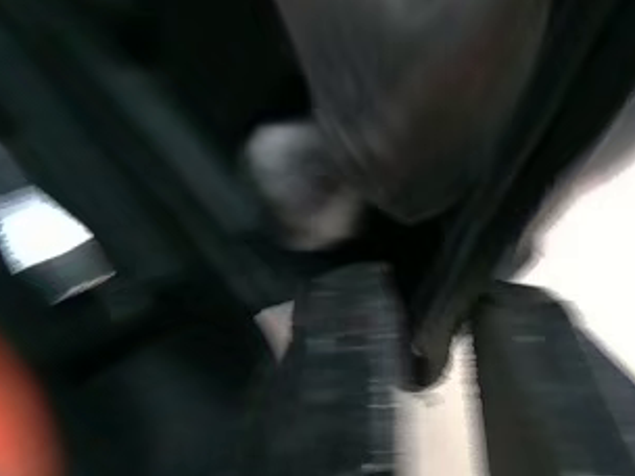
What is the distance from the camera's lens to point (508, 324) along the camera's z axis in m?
0.096

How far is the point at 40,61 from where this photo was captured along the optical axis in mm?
171

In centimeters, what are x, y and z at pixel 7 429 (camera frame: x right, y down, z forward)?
(-4.6, 2.9, 12.5)

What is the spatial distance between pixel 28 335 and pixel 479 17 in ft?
0.289

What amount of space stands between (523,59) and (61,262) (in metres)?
0.091

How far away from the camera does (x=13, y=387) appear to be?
130 mm

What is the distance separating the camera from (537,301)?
0.334 ft

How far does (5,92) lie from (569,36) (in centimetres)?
12.0

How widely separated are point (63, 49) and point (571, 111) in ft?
0.370

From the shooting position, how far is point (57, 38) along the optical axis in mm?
170

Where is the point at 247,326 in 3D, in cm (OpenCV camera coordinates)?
(-1.3, 1.7, 15.4)

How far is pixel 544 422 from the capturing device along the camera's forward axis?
0.074 m

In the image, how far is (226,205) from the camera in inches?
6.23

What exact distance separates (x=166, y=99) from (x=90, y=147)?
0.69 inches

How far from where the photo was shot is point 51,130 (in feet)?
0.545

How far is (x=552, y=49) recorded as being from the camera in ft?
0.299

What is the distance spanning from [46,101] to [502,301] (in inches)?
4.25

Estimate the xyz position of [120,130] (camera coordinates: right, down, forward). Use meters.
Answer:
(-0.038, -0.021, 0.165)
